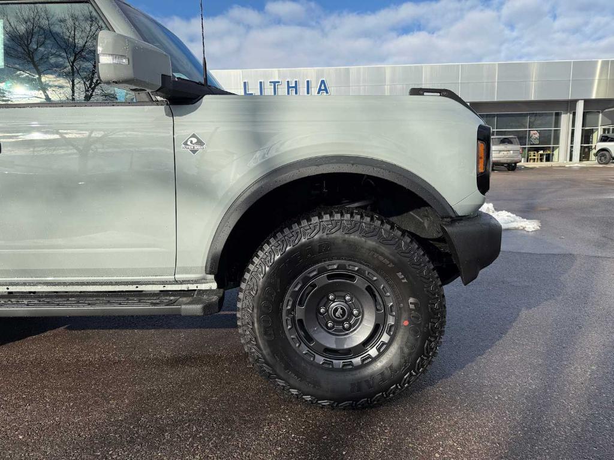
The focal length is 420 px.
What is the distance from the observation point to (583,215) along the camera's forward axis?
27.7 feet

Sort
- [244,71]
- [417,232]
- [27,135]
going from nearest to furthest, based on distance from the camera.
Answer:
[27,135], [417,232], [244,71]

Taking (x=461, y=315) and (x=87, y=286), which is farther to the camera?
(x=461, y=315)

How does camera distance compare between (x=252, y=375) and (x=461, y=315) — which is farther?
(x=461, y=315)

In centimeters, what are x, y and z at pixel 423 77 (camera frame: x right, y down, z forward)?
(728, -953, 2602)

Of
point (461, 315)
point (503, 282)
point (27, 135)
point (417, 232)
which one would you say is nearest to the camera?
point (27, 135)

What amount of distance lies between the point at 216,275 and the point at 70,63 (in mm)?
1463

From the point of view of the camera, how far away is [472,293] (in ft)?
13.6

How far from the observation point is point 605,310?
11.8ft

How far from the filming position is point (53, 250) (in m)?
2.26

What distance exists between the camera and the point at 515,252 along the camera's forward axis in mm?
5660

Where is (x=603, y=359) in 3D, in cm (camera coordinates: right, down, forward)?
(194, 85, 273)

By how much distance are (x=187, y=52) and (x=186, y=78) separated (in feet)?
2.01

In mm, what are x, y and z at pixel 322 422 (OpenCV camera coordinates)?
(81, 982, 2121)

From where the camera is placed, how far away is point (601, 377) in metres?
2.50

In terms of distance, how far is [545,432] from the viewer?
2010 mm

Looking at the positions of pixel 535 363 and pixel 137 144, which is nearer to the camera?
pixel 137 144

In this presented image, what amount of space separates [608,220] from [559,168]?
19358 mm

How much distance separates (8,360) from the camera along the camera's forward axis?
2816 mm

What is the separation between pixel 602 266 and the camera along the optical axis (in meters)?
4.90

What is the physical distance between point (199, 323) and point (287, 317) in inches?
60.7

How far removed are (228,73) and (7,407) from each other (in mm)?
26617

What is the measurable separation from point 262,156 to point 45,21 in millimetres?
1496
